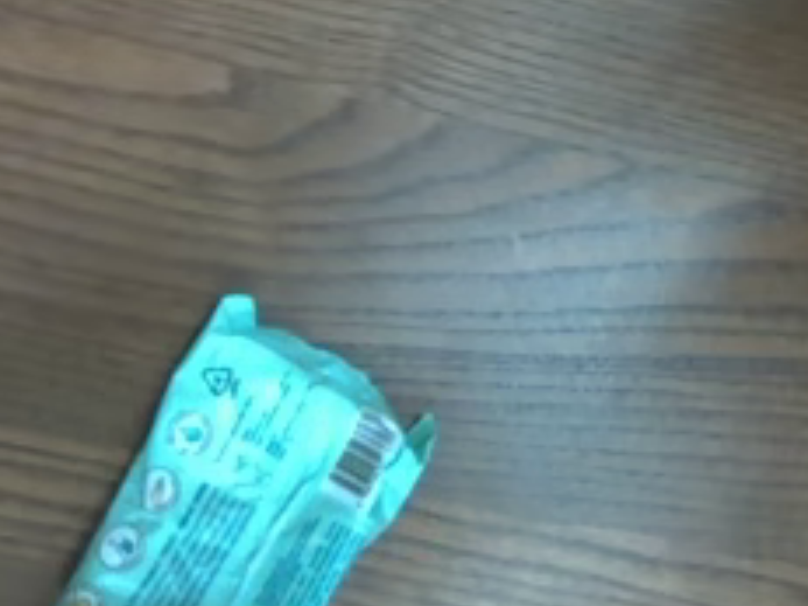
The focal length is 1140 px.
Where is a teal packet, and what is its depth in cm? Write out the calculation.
Pixel: (278, 467)
Opposite edges: (122, 478), (331, 599)
Size in pixels = √((331 − 122)² + (599 − 478)²) = 241 px
Actual size ≈ 7.0 cm
Distance = focal length × actual size ÷ size in pixels = 1140 × 7.0 ÷ 241 = 33.1 cm
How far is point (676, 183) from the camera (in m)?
0.38
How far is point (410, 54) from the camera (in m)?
0.36
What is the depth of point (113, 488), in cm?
34.3
